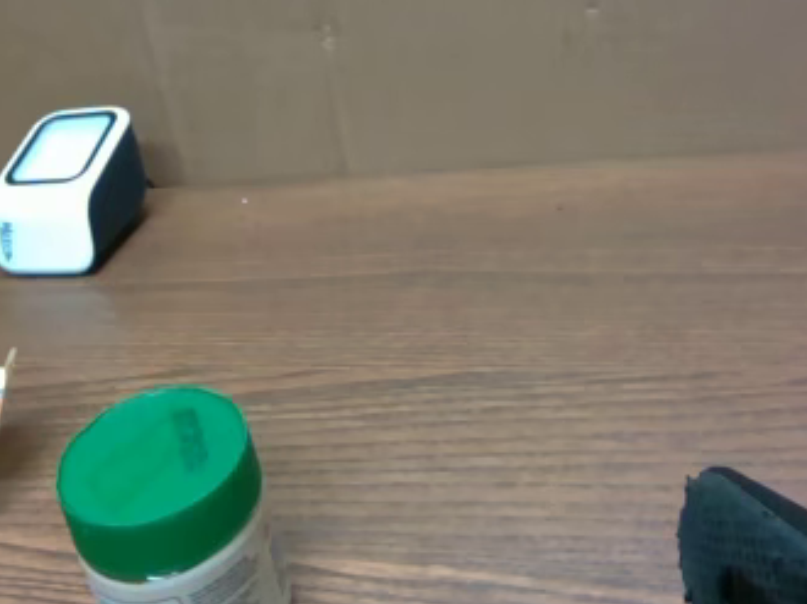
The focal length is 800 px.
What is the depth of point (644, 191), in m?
0.545
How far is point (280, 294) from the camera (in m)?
0.508
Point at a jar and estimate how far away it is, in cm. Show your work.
Position in the image: (160, 470)
Edge pixels: (81, 559), (262, 508)
Size in pixels = sqrt((262 - 81)^2 + (559 - 508)^2) = 188 px
Physical size ≈ 5.9 cm
Distance = focal length * physical size / size in pixels = 800 * 5.9 / 188 = 25.1 cm
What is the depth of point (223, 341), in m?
0.472
